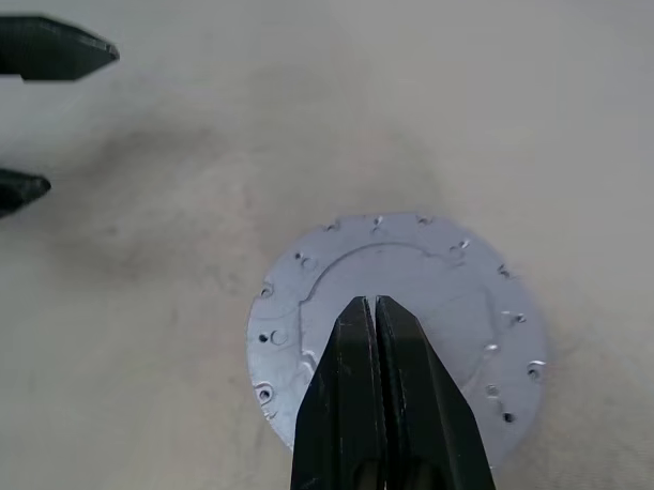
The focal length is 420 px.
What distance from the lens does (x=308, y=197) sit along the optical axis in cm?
20.8

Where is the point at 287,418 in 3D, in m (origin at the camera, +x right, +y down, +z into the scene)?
(-0.010, 0.043, 0.104)

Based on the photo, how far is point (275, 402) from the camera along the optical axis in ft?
0.352

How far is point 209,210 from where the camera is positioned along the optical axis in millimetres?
210

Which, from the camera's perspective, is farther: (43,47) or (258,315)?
(43,47)

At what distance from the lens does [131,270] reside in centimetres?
19.0

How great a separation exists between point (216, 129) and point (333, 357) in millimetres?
208

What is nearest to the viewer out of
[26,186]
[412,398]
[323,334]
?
[412,398]

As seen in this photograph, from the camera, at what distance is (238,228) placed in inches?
7.89

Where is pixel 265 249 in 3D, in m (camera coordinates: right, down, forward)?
(-0.027, 0.002, 0.190)

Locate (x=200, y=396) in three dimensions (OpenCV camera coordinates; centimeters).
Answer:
(-4.5, 5.4, 15.0)

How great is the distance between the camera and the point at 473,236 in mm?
130

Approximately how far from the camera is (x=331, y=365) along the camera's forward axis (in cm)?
7.2

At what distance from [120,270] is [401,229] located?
132 mm

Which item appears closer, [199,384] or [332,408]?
[332,408]

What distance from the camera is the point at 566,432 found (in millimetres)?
129

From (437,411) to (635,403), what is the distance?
108 millimetres

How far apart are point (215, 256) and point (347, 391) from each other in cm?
13.7

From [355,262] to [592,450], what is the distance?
0.300 ft

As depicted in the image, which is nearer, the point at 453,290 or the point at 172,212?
the point at 453,290

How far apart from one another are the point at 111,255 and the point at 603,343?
0.672 ft

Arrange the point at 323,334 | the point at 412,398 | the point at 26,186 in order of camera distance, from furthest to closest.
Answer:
1. the point at 26,186
2. the point at 323,334
3. the point at 412,398

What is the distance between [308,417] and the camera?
0.213 feet
